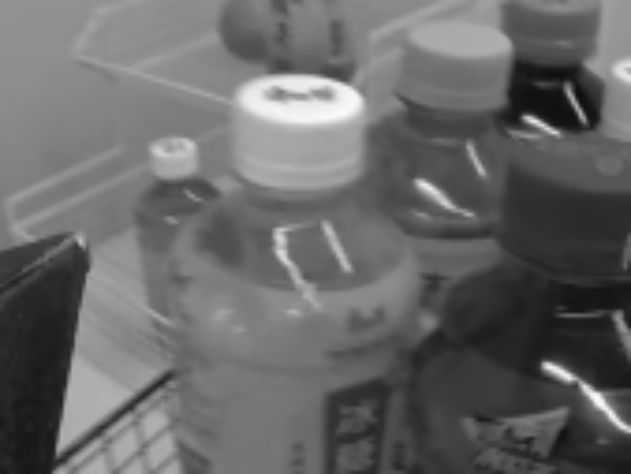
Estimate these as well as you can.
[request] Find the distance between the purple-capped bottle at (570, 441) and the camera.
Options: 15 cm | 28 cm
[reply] 15 cm
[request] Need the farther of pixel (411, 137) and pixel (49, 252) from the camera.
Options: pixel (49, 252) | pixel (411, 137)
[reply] pixel (411, 137)
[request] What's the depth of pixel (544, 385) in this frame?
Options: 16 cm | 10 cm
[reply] 16 cm
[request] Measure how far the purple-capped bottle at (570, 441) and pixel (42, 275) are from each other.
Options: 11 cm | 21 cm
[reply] 11 cm
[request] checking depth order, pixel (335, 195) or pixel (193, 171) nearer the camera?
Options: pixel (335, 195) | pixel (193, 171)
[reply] pixel (335, 195)
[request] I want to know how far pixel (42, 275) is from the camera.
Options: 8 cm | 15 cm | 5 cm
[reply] 8 cm
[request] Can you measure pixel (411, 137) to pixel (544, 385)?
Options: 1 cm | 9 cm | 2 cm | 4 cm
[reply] 9 cm
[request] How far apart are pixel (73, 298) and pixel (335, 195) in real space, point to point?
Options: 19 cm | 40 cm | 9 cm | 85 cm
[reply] 9 cm
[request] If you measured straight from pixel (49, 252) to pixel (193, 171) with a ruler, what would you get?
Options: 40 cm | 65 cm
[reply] 40 cm
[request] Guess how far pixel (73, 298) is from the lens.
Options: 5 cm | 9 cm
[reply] 9 cm
